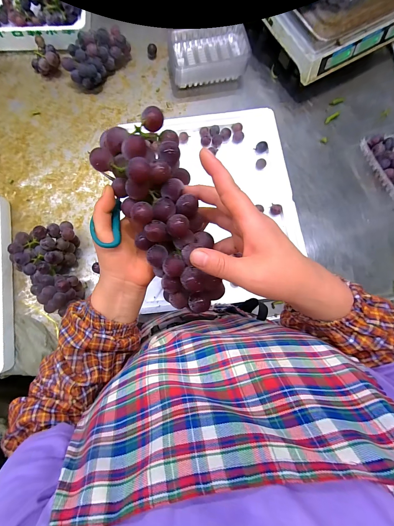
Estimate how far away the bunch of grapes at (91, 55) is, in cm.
57.7
